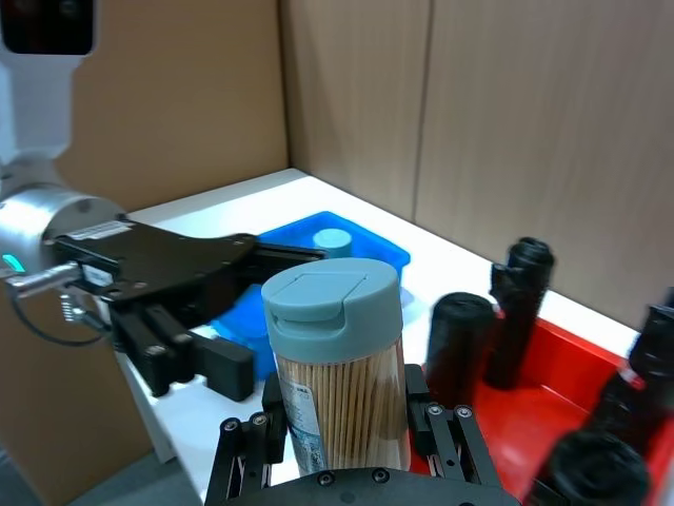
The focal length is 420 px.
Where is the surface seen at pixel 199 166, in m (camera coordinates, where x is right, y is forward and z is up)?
(-0.277, 0.845, 0.179)

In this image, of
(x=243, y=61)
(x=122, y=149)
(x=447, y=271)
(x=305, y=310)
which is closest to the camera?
(x=305, y=310)

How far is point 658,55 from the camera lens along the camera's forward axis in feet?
1.315

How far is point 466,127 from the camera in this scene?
0.595 metres

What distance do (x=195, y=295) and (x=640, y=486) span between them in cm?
21.5

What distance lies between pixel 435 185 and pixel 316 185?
0.305m

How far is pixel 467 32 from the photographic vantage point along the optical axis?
546 millimetres

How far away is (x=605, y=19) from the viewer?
1.389ft

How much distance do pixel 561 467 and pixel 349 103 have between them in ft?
2.274

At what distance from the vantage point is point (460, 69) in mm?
570

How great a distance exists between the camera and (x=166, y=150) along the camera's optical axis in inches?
31.13

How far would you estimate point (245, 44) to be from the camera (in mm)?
803

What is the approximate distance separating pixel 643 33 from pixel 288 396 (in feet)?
1.615

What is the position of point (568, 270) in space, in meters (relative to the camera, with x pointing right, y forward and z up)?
(0.310, 0.547, -0.022)

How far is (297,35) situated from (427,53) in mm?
321

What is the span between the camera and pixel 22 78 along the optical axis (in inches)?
7.76

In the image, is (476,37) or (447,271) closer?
(476,37)

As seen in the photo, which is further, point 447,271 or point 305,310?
point 447,271

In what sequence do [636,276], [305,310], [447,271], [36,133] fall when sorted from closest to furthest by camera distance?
[305,310]
[36,133]
[636,276]
[447,271]

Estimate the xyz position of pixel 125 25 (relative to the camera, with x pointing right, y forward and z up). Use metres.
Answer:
(-0.338, 0.664, 0.368)

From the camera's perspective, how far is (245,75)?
0.828 metres

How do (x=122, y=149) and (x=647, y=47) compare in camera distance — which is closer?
(x=647, y=47)
